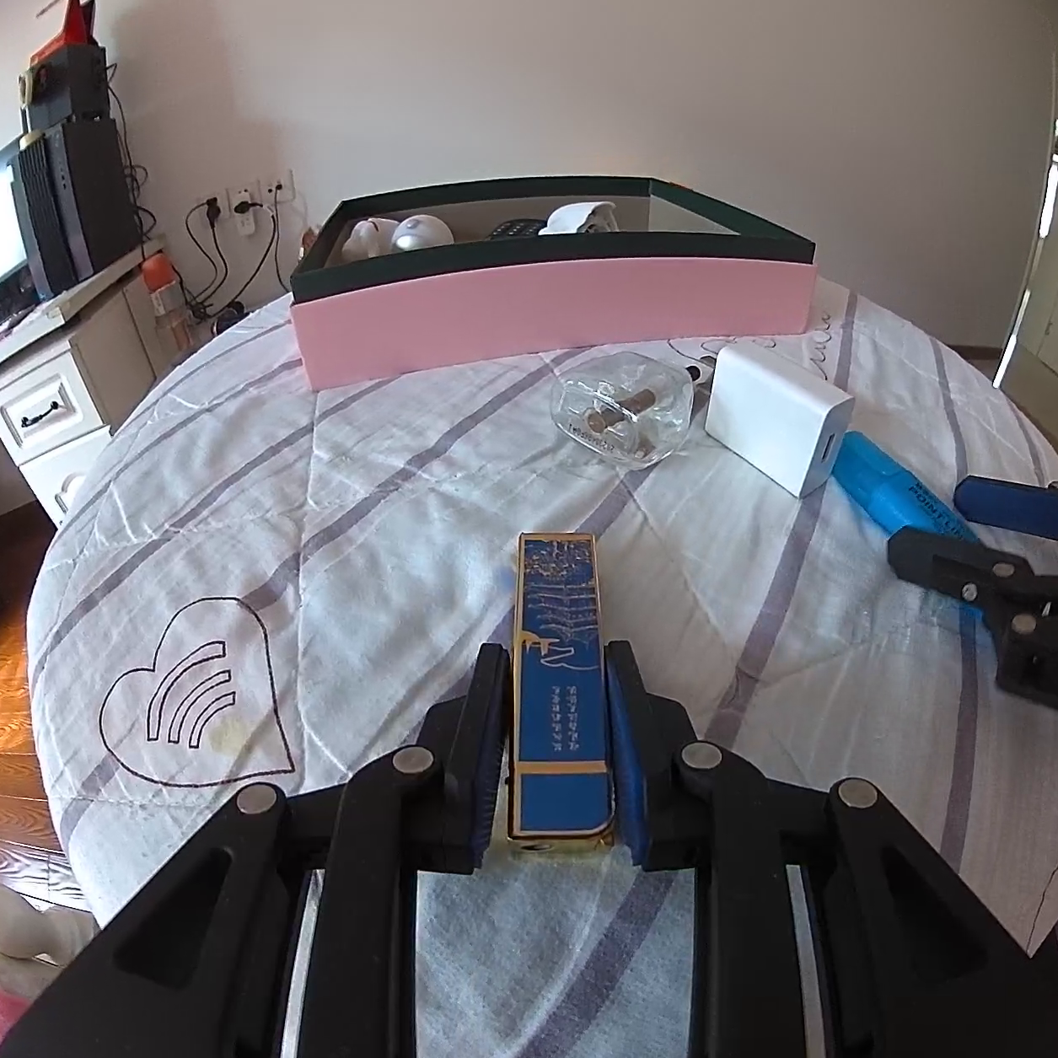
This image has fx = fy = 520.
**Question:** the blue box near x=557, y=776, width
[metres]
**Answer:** Approximately 0.019 metres.

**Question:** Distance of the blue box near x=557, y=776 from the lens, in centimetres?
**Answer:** Approximately 8.9 centimetres.

